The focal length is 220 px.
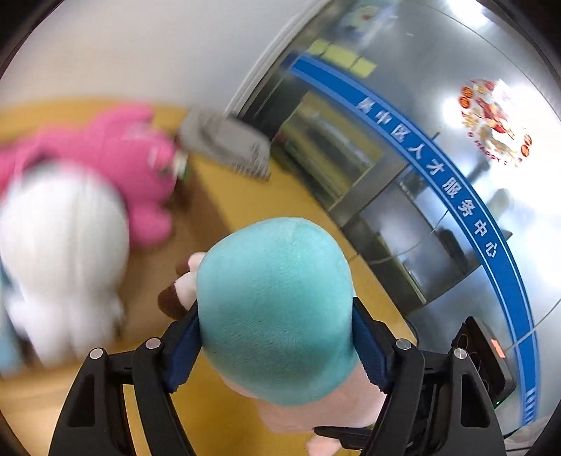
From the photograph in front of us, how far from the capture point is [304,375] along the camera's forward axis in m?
0.086

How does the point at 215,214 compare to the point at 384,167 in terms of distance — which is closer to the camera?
the point at 215,214

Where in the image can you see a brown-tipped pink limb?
(173, 298)

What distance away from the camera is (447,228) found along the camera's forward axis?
1.720 feet

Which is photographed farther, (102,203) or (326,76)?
(326,76)

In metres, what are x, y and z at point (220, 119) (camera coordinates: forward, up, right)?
(0.568, 0.372, -0.177)

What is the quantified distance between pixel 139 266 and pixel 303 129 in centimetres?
77.3

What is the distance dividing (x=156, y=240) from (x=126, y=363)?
0.243 m

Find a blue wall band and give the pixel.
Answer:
(455, 196)

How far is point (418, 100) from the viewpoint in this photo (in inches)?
18.92

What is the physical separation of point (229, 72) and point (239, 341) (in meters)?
0.941

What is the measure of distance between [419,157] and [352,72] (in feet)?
1.332

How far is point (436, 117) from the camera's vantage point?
1.513 feet

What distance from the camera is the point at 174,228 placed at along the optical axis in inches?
12.81

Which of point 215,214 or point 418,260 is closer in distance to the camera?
point 215,214

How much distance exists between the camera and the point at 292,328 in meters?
0.084

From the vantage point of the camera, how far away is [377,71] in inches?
20.86

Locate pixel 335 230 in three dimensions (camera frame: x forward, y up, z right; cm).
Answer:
(71.9, 3.8, 19.4)

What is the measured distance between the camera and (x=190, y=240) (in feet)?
1.092
